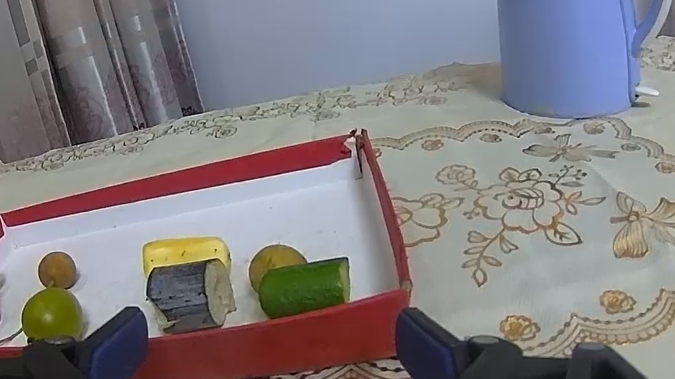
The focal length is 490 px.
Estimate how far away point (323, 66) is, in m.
1.189
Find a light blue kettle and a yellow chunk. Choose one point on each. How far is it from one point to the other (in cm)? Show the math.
Light blue kettle: pixel (570, 37), depth ≈ 37.2 cm
Yellow chunk: pixel (163, 251), depth ≈ 27.0 cm
Gap across the image ≈ 37.7 cm
Depth gap = 37.2 − 27.0 = 10.2 cm
Total distance = √(gap across the image² + depth gap²) = √(37.7² + 10.2²) = 39.1 cm
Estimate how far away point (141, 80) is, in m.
1.147
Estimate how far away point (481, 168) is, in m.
0.342
